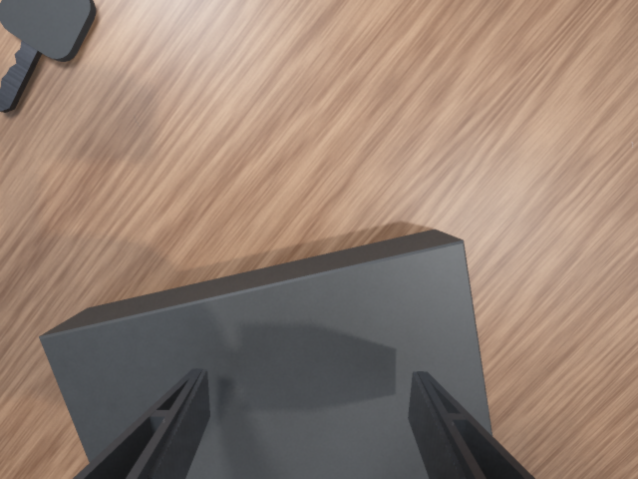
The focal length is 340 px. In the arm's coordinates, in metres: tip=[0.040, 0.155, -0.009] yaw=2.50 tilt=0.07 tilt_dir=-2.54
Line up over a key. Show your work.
Key: pixel (41, 36)
Where the gripper would land: (309, 374)
Offset right in the image: about -0.096 m
Offset up in the image: about 0.114 m
Image right, in the arm's axes = (cos(yaw), sin(yaw)) = (cos(2.50), sin(2.50)) = (-0.801, 0.598)
Image up, in the arm's axes = (-sin(yaw), cos(yaw)) = (-0.598, -0.801)
Move = offset right * image right + offset up * image up = -0.096 * (-0.801, 0.598) + 0.114 * (-0.598, -0.801) = (0.009, -0.149) m
Target = tip + move = (0.040, 0.155) + (0.009, -0.149) = (0.049, 0.006) m
Length of the move = sqrt(0.009^2 + (-0.149)^2) = 0.149 m
Already lined up (within 0.02 m)? 0.149 >= 0.02, so no
